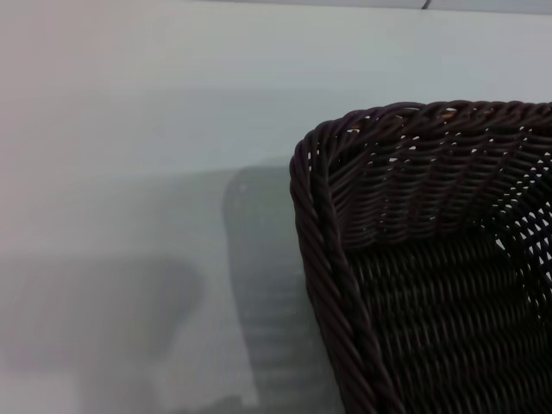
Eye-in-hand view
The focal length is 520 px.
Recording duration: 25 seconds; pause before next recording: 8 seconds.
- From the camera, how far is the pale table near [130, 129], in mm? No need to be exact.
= 318
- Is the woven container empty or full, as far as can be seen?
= The visible part of the container is empty.
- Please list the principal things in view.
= A dark woven basket and a pale tabletop
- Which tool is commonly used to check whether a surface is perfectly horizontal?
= A spirit level
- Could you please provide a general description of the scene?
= A dark brown woven basket rests on a plain, pale surface, with only part of it in view on the right side. Soft shadows fall across the surface to the left of the basket.
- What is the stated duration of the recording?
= The stated duration of the recording is 25 seconds.
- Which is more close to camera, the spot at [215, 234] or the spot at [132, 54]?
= spot at [215, 234]
